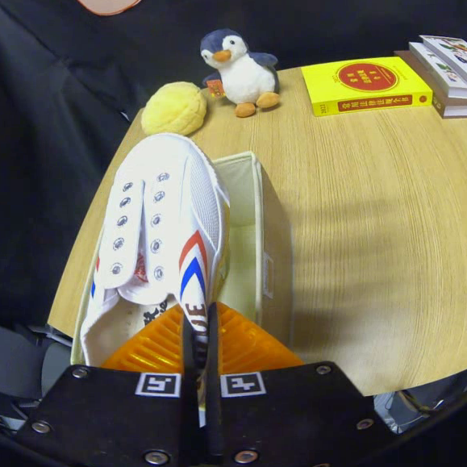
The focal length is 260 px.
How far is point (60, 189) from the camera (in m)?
0.979
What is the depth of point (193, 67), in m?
0.817
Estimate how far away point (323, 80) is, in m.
0.477
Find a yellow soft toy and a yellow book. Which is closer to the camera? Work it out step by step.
Yellow soft toy: pixel (175, 107), depth ≈ 55.9 cm
Yellow book: pixel (364, 83), depth ≈ 41.6 cm
Depths: 41.6 < 55.9
Answer: yellow book
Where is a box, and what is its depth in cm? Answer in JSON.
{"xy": [264, 256], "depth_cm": 20.0}
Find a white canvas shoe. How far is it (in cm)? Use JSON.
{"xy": [160, 263], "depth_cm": 14.6}
